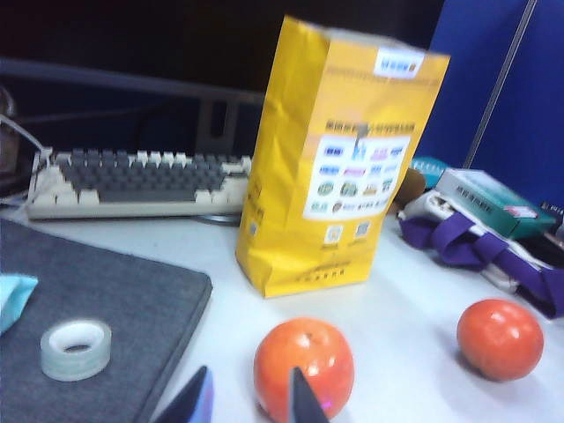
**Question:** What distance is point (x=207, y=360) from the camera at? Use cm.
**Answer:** ~35.0 centimetres

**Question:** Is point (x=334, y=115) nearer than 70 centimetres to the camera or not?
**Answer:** yes

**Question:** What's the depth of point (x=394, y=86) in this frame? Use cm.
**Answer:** ~35.9 centimetres

